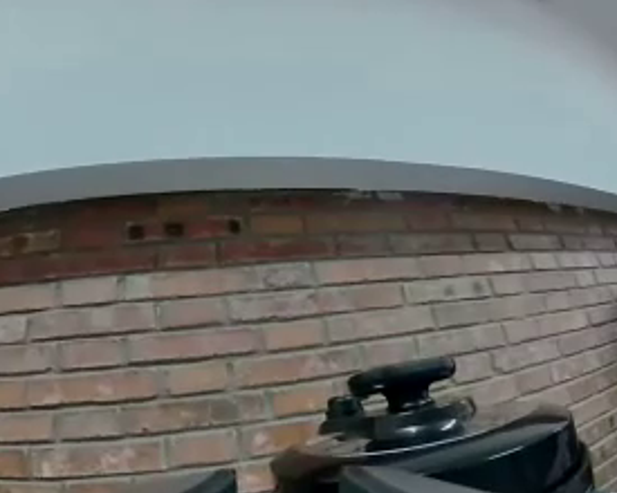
From the viewpoint of this photo, the surface at (x=12, y=442) is 38.3 cm away.
In this image, the depth of the surface at (x=77, y=180) is roughly 52.5 cm.
The surface at (x=229, y=256) is at a depth of 63.6 cm.
The distance separating the surface at (x=229, y=256) and the surface at (x=481, y=173) is roughly 57.7 cm.
Of the surface at (x=508, y=395) and the surface at (x=530, y=133), the more distant from the viewpoint is the surface at (x=530, y=133).
The surface at (x=259, y=249) appears at a camera distance of 65.6 cm.
The estimated distance from the surface at (x=508, y=395) to the surface at (x=12, y=442) is 95.7 cm.
The estimated depth of the surface at (x=481, y=173) from the camera is 73.7 cm.
